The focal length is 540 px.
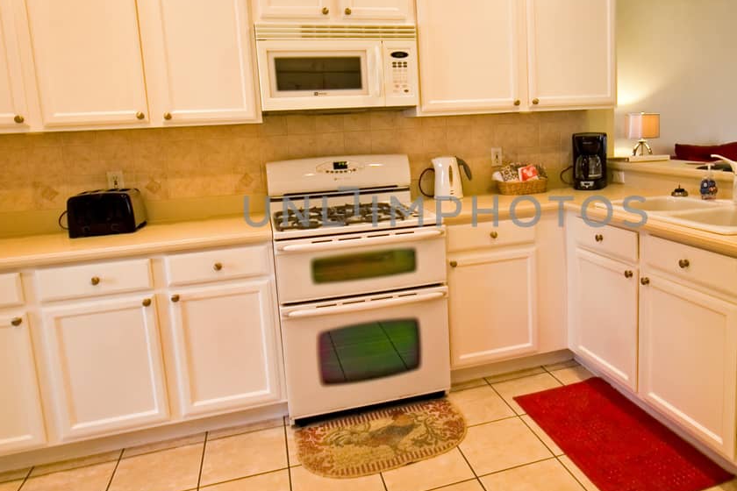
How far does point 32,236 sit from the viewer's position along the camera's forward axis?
2.69m

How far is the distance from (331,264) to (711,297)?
4.83ft

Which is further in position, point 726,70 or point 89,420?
point 726,70

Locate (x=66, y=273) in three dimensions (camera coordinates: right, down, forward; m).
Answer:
(-1.12, 0.09, 2.27)

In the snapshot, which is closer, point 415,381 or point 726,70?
point 415,381

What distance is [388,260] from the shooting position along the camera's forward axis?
2434 millimetres

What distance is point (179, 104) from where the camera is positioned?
2.46 metres

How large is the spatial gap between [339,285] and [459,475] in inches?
35.2

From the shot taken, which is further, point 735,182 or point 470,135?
point 470,135

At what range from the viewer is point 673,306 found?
193 centimetres

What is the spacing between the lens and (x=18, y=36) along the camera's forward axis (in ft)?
7.58

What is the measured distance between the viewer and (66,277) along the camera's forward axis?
7.45 feet

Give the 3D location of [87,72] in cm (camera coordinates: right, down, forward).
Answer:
(-113, -73, 238)

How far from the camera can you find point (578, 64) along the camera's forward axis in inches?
107

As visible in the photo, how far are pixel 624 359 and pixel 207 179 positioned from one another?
7.01 feet

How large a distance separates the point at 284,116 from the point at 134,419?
4.92 ft

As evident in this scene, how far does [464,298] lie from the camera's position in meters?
2.60

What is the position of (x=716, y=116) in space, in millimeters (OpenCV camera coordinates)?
(3778, -1404, 5330)

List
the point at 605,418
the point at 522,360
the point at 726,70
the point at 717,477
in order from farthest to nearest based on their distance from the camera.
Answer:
the point at 726,70
the point at 522,360
the point at 605,418
the point at 717,477

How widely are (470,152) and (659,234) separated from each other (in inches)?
50.4

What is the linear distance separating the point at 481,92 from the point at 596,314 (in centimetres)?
122

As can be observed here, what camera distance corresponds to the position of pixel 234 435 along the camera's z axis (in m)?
2.56

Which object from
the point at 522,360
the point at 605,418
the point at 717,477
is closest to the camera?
the point at 717,477
